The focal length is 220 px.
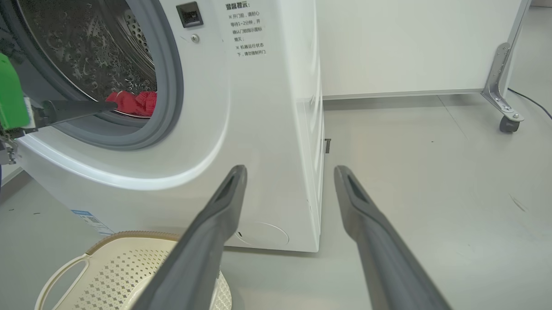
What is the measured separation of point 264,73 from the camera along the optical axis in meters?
0.219

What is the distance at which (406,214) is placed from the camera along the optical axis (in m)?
0.510

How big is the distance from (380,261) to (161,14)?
0.872 feet

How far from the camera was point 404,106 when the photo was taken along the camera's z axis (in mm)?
841

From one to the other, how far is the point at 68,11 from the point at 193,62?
0.453 meters

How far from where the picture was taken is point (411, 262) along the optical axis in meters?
0.061

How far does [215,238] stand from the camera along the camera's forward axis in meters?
0.071

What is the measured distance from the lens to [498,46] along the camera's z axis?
0.609 m

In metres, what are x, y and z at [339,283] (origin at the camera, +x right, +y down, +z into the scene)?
(0.118, 0.242, 0.420)

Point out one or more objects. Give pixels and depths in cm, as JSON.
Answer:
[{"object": "basket", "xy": [126, 270], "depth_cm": 45.2}, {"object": "blue label sticker", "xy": [87, 218], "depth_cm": 51.8}, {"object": "clothes", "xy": [134, 102], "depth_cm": 40.2}, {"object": "caster", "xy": [509, 125], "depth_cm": 63.1}, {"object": "white washing machine", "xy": [263, 124], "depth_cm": 25.8}]

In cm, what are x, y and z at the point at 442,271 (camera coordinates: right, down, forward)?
(31.1, 21.8, 40.9)

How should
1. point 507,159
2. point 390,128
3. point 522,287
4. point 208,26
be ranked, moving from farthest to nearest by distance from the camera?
1. point 390,128
2. point 507,159
3. point 522,287
4. point 208,26

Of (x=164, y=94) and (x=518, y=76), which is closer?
(x=164, y=94)

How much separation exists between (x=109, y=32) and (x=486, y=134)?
1096mm

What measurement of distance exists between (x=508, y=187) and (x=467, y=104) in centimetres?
39.9

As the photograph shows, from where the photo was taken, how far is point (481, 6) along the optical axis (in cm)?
55.5

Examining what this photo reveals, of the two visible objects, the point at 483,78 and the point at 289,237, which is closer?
the point at 289,237

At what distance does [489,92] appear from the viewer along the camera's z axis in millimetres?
699
